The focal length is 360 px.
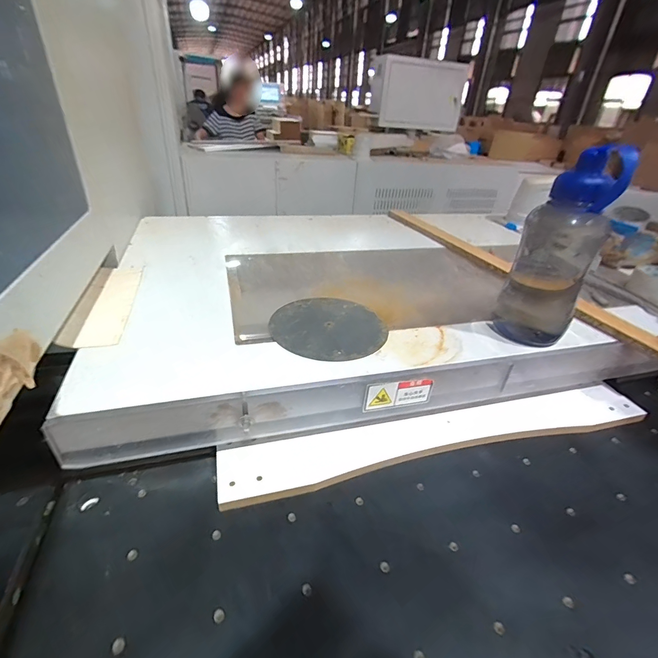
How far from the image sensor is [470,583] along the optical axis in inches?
14.66

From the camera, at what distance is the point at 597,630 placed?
13.62 inches

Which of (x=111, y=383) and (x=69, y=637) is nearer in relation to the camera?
(x=69, y=637)

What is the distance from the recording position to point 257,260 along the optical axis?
0.755 metres

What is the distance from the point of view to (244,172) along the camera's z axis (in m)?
2.050

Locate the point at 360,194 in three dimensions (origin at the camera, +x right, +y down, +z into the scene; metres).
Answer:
(0.197, -0.835, 2.255)

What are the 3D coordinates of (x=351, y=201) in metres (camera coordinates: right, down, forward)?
(0.139, -0.792, 2.265)

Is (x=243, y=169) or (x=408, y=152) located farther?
(x=408, y=152)

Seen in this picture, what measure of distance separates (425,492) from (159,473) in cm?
33.4

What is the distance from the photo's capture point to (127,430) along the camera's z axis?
408 millimetres

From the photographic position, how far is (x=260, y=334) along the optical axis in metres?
0.533

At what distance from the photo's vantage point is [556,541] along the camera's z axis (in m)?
0.414

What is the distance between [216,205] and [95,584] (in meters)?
2.040

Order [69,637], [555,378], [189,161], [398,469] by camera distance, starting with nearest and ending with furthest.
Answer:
[69,637] → [398,469] → [555,378] → [189,161]

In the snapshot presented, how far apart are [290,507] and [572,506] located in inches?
13.72

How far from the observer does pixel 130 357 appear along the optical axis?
47.8cm

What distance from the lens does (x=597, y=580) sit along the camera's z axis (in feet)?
1.257

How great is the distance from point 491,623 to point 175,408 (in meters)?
0.388

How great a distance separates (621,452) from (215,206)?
82.74 inches

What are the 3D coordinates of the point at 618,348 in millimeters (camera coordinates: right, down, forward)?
(454, 31, 572)

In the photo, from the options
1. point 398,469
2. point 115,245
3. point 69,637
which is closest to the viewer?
point 69,637

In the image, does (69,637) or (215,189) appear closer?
(69,637)

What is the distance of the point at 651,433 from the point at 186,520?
2.224 ft
